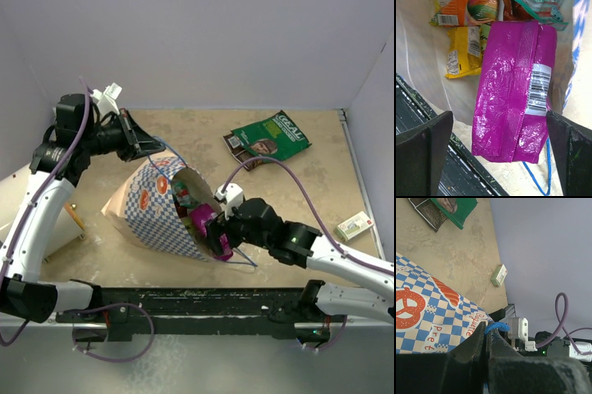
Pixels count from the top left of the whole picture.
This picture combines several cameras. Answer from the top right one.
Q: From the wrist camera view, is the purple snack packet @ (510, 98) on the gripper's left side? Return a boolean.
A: false
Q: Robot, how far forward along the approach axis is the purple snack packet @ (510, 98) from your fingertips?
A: 1.4 centimetres
